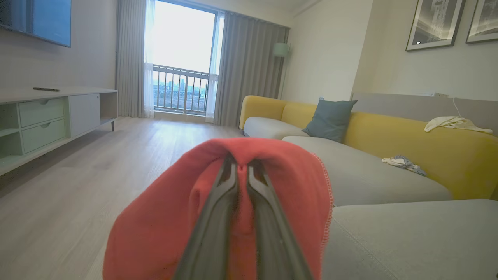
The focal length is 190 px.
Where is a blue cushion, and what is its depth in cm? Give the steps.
Location: (328, 118)
Opposite edges: (315, 112), (348, 123)
Size in pixels = sqrt((348 - 315)^2 + (123 - 112)^2) = 35 px
True size ≈ 36.2 cm
Distance from the camera = focal length * true size / size in pixels = 190 * 36.2 / 35 = 196.5 cm
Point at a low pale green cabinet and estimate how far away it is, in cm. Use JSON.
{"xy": [46, 117], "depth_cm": 110.6}
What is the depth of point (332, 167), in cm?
116.4
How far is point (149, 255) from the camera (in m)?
0.116
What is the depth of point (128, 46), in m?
2.850
